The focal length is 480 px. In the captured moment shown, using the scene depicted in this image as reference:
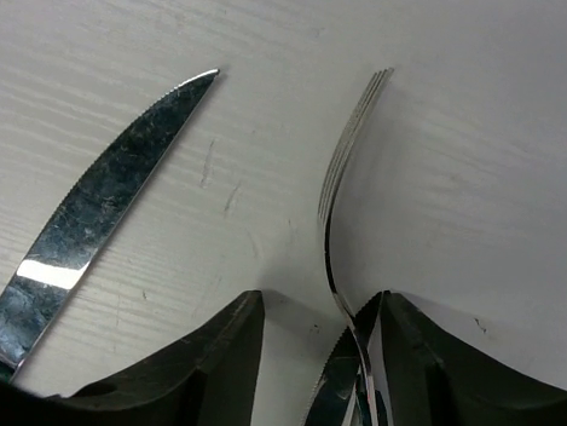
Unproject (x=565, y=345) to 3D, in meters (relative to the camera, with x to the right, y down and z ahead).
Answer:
(0.090, 0.042, 0.143)

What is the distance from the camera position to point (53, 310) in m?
0.159

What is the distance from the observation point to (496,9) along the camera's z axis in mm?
126

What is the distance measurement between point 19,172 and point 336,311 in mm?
107

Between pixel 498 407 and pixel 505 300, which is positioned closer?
pixel 498 407

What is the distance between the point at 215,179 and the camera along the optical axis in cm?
14.5

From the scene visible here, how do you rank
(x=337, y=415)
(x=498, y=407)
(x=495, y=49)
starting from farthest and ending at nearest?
(x=337, y=415) > (x=495, y=49) > (x=498, y=407)

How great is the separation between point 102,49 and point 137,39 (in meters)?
0.011

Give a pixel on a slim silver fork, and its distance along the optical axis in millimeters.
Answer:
(342,165), 139 millimeters

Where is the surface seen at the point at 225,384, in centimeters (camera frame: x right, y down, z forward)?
(-1.2, 3.5, 9.7)

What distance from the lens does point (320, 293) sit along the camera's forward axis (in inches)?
5.84

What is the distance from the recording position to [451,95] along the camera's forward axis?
0.132 m

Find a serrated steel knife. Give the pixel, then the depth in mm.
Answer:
[108, 206], 150 mm

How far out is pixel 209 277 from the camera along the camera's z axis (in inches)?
5.98

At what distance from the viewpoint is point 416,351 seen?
0.299ft

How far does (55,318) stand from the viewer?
0.527 feet

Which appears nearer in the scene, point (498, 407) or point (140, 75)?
point (498, 407)

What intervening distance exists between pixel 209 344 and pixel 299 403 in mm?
73

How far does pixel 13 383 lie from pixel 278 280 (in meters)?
0.100
